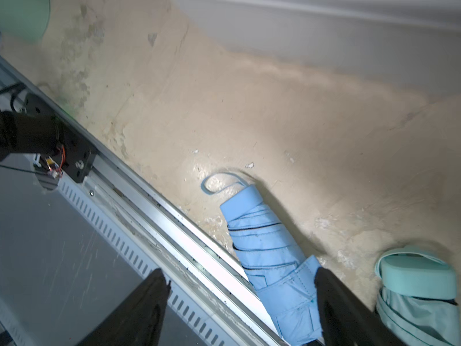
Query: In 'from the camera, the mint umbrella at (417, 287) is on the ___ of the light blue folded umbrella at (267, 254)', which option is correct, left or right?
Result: right
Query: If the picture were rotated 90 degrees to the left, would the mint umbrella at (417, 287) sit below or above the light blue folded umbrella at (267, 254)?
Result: above
